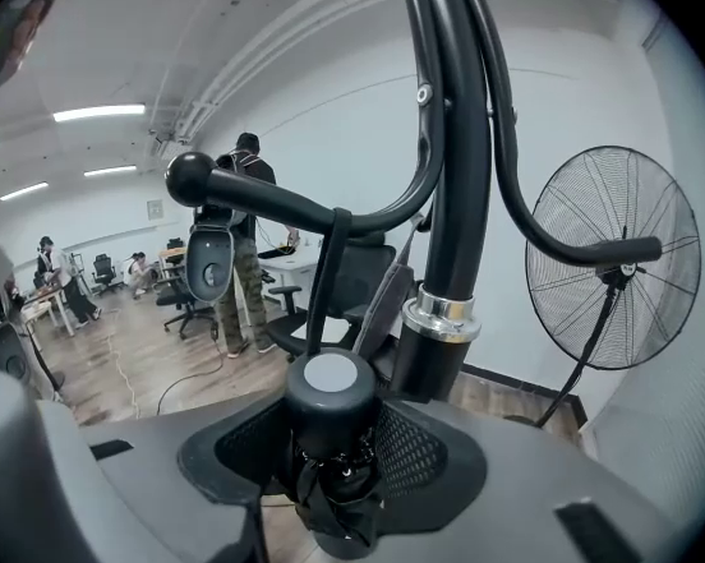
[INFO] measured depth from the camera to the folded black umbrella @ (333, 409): 68 mm.
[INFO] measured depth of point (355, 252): 1444 mm.
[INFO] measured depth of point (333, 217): 75 mm.
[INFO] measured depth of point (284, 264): 1353 mm.
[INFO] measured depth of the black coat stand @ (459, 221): 100 mm.
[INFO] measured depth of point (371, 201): 1415 mm.
